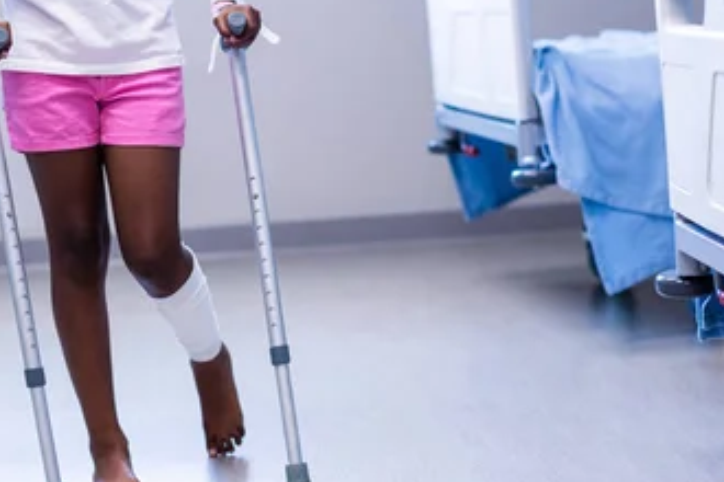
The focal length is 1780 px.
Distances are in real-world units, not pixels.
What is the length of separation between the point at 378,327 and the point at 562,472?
1548 mm

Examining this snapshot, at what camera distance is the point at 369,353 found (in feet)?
13.9

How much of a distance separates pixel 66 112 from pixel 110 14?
18cm

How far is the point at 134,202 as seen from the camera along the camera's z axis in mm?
2972

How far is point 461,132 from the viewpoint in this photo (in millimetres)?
5307

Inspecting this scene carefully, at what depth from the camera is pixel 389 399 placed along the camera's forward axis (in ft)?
12.2

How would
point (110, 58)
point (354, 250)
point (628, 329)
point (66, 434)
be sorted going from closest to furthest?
point (110, 58) → point (66, 434) → point (628, 329) → point (354, 250)

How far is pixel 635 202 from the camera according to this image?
430 cm

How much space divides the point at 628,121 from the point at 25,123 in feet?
6.03

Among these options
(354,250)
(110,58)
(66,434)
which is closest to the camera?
(110,58)

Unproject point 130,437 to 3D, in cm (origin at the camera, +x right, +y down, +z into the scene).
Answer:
(-46, 39, 350)

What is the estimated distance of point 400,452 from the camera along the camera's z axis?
3.27m

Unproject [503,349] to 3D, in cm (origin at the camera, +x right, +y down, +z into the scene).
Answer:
(33, 25, 420)

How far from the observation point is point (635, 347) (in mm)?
4112

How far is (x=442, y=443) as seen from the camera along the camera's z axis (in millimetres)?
3324

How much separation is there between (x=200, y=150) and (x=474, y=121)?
133 cm

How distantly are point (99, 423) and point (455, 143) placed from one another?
2.39 meters

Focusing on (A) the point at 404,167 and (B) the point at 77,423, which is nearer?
(B) the point at 77,423

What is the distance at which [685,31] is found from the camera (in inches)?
115

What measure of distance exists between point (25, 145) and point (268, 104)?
314cm

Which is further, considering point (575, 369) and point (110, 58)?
point (575, 369)

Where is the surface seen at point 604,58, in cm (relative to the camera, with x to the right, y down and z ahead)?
(59, -45, 440)

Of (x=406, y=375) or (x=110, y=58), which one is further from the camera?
(x=406, y=375)
